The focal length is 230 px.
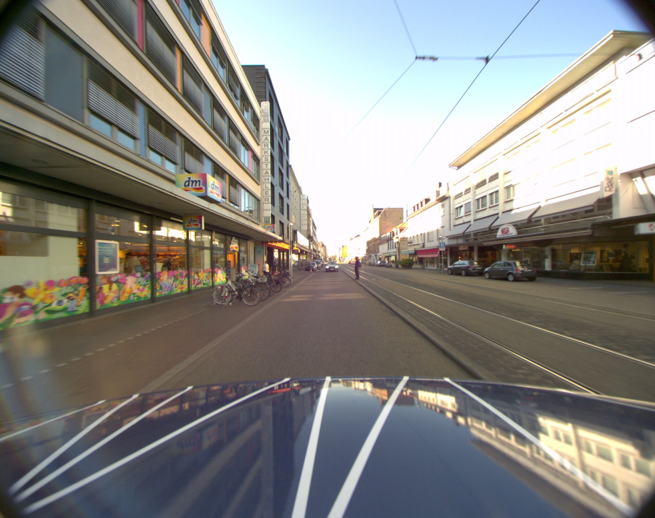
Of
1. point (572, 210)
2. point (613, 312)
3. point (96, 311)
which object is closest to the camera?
point (96, 311)

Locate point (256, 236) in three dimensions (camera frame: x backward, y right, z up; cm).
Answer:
(-1700, -533, 184)

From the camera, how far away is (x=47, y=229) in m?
5.29

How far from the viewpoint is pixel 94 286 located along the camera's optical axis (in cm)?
623

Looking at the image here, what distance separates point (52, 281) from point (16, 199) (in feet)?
6.14

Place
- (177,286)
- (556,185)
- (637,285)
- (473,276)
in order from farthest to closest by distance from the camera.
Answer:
(473,276)
(556,185)
(637,285)
(177,286)

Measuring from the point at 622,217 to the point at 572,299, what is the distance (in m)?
9.10

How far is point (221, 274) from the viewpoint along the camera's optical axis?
13483 millimetres

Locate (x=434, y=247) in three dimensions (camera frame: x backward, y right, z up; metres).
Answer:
(-33.33, 15.31, 2.02)

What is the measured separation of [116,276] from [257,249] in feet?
50.5

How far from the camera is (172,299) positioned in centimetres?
930

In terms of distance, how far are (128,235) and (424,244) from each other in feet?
130

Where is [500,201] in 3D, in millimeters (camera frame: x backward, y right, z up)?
(-22438, 16784, 5870)

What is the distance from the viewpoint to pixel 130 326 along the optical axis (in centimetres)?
603

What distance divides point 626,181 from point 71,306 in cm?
2542

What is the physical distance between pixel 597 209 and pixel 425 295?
1467 cm

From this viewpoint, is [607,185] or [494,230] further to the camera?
[494,230]

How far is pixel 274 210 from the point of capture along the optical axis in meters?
25.3

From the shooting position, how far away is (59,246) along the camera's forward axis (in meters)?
5.53

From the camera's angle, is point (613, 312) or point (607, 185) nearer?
point (613, 312)

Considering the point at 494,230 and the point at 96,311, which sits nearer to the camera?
the point at 96,311

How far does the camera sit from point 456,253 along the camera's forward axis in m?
31.4

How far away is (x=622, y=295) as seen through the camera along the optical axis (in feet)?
34.1
